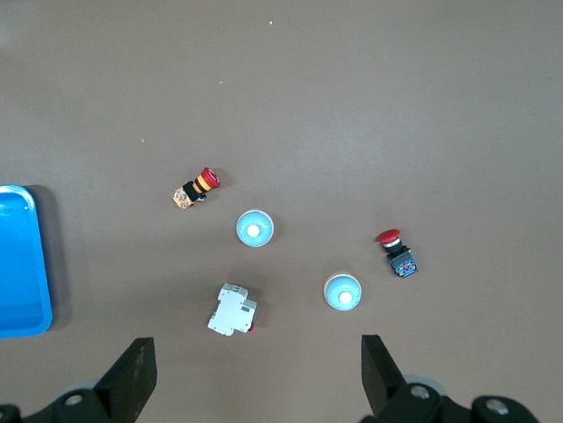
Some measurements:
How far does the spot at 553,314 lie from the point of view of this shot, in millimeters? approx. 607 mm
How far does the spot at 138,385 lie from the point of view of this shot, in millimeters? approx. 130 mm
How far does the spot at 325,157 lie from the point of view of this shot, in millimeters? approx. 597 mm
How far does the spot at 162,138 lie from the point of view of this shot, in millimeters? approx. 602 mm
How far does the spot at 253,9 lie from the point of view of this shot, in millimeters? approx. 579 mm
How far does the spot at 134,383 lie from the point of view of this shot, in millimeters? approx. 127 mm
